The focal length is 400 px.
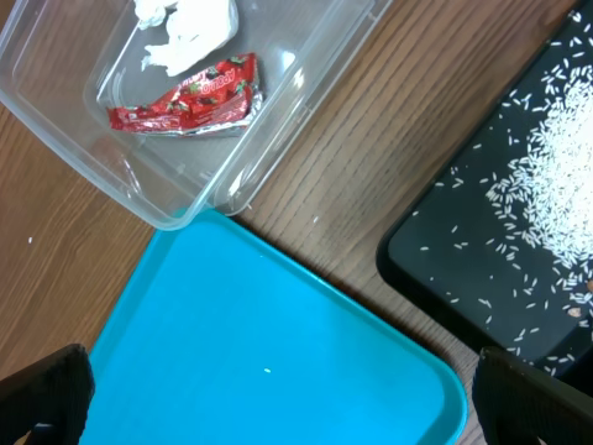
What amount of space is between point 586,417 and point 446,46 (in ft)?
0.98

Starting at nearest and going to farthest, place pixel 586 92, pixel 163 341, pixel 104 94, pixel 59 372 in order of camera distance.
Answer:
pixel 59 372, pixel 586 92, pixel 104 94, pixel 163 341

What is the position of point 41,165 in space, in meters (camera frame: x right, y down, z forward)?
(-0.256, -0.058, 0.389)

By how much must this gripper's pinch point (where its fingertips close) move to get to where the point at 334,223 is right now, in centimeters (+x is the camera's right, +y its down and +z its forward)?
(3.5, -3.4, 24.3)

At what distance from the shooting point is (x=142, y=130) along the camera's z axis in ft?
1.06

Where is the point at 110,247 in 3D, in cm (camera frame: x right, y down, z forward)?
(-18.2, 2.5, 38.4)

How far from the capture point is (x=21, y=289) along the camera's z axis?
41.2 centimetres

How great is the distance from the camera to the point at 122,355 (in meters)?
0.39

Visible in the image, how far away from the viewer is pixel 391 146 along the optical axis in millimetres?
322

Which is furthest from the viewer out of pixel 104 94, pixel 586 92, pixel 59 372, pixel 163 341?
pixel 163 341

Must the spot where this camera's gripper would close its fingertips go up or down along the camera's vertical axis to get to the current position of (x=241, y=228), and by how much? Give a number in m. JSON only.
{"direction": "up", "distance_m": 0.030}

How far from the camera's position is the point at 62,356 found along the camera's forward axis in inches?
3.25

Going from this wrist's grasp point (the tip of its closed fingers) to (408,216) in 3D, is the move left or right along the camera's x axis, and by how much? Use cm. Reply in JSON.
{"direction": "right", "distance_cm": 9.3}

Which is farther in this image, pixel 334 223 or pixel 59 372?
pixel 334 223

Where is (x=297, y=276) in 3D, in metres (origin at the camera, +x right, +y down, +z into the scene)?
(0.000, 0.046, 0.345)

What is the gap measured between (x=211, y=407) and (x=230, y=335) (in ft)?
0.25

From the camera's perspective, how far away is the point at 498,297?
1.042 feet

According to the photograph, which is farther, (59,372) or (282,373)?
(282,373)

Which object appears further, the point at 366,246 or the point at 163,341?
the point at 163,341

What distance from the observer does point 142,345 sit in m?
0.39

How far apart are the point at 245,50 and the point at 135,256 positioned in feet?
0.70

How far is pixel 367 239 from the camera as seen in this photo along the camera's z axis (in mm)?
334

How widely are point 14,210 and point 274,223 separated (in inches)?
11.02

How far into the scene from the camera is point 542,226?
1.000 ft

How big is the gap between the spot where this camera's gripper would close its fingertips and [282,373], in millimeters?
283

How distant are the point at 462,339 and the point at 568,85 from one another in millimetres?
203

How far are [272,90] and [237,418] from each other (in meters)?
0.30
